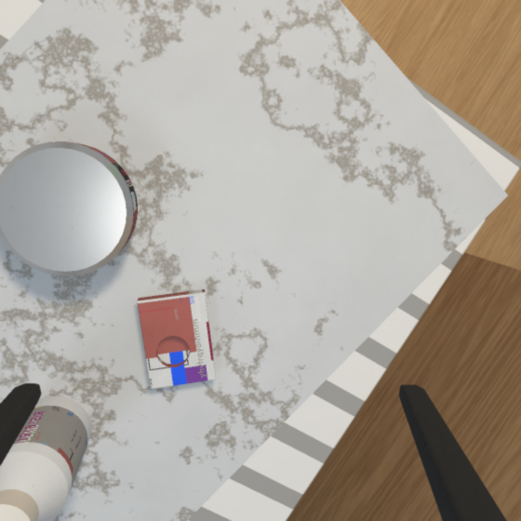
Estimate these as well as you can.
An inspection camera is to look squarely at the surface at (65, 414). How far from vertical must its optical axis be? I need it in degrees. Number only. 90
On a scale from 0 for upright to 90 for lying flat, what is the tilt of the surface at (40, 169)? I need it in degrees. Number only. 90
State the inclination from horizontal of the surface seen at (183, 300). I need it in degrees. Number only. 1
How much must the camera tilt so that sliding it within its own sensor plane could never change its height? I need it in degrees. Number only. 13
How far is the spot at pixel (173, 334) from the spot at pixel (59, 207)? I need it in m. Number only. 0.12
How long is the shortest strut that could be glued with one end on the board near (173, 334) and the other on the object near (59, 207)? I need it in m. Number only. 0.03
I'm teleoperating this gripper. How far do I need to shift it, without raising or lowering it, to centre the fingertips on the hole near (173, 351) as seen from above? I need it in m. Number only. 0.09
